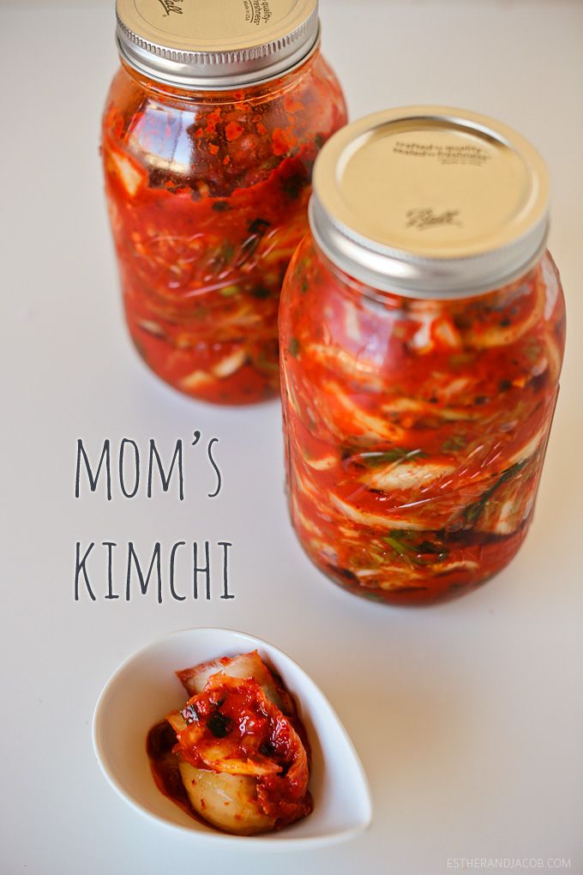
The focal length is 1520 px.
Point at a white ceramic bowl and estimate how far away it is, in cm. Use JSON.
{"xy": [166, 694], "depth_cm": 65.3}
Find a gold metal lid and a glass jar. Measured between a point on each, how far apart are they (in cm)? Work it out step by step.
Gold metal lid: at (429, 202), depth ≈ 58.7 cm
Glass jar: at (419, 353), depth ≈ 59.4 cm
Gap in the image plane ≈ 5.8 cm
Depth gap = 59.4 - 58.7 = 0.7 cm
Total distance = √(gap in the image plane² + depth gap²) = √(5.8² + 0.7²) = 5.8 cm
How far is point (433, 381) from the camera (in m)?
0.598
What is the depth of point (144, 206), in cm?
70.2
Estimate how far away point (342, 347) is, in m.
0.609
